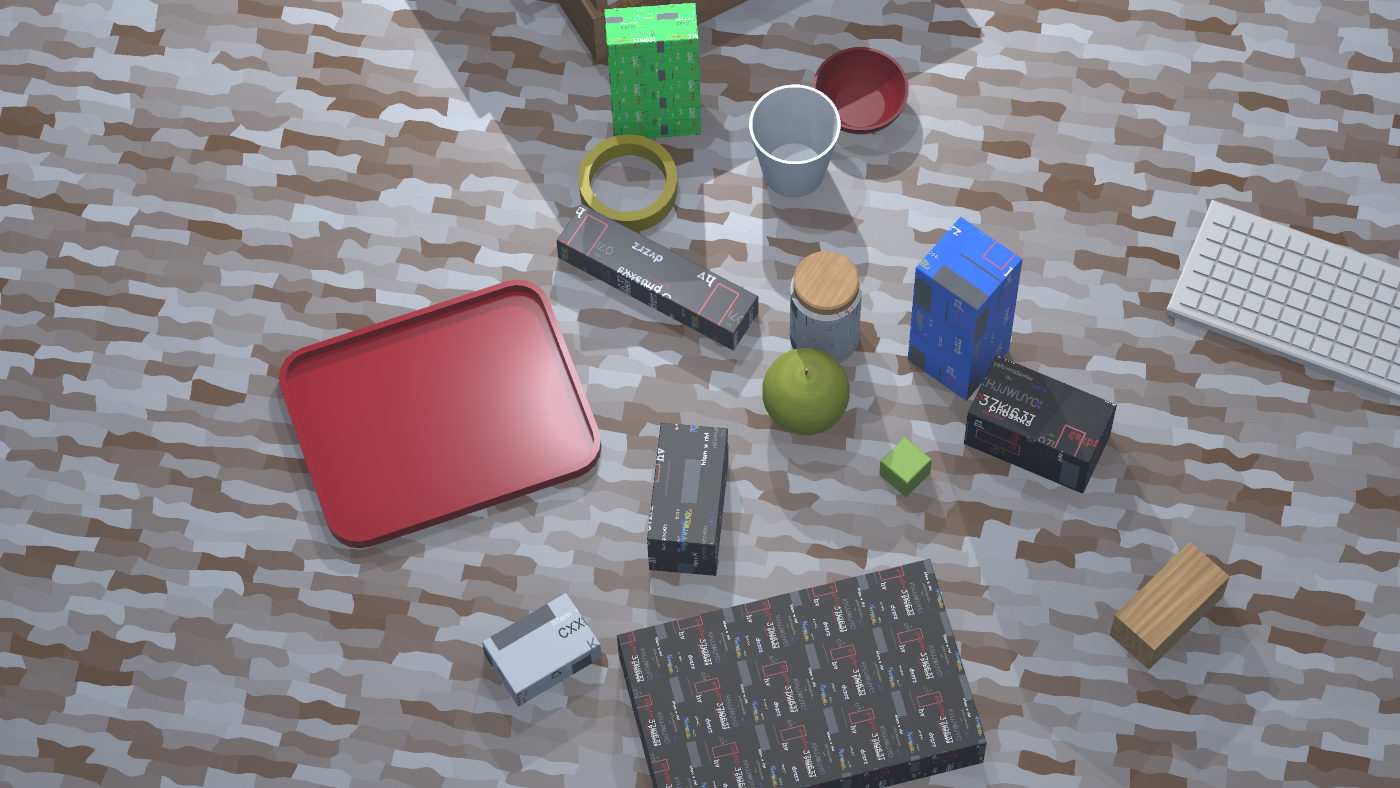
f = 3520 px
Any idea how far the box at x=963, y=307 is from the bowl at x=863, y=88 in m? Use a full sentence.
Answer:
The distance from the box at x=963, y=307 to the bowl at x=863, y=88 is 0.39 metres.
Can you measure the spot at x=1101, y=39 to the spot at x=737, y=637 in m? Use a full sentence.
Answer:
The Euclidean distance from the spot at x=1101, y=39 to the spot at x=737, y=637 measures 0.76 metres.
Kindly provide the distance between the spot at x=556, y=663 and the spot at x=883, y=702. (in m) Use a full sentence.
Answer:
The segment joining the spot at x=556, y=663 and the spot at x=883, y=702 has a length of 0.30 metres.
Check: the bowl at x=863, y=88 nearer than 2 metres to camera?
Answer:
no
